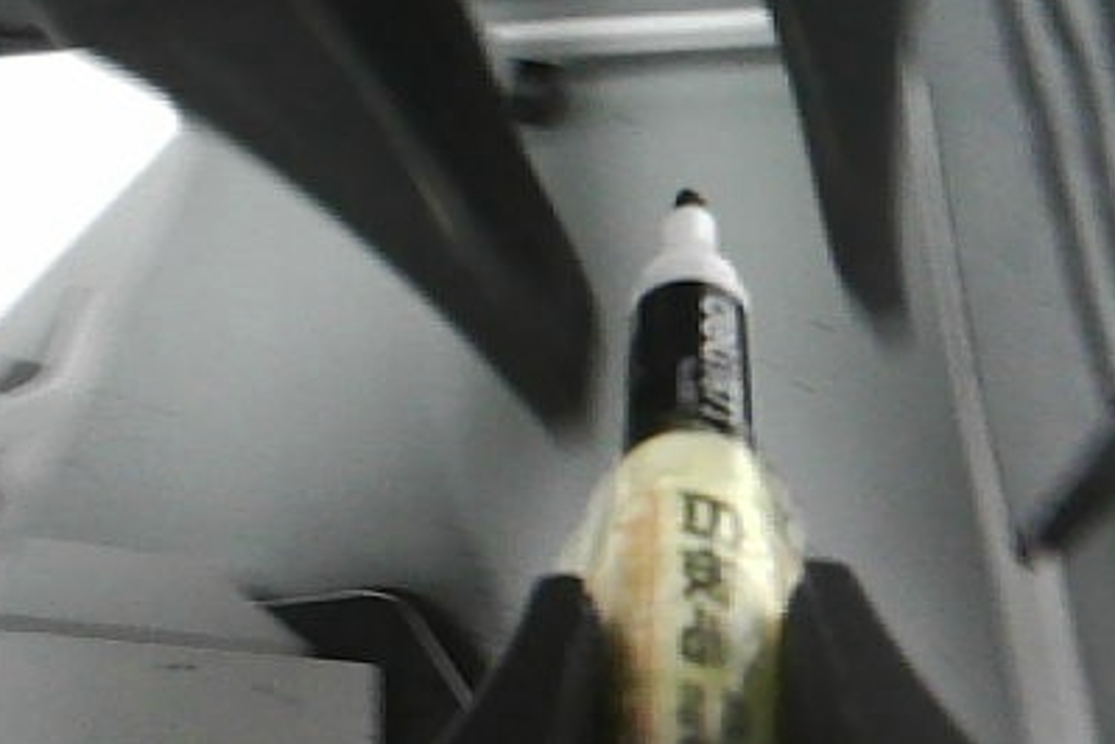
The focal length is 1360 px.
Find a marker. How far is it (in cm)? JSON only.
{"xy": [686, 555], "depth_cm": 11.2}
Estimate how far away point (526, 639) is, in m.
0.10
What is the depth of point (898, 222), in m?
0.13
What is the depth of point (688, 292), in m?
0.15
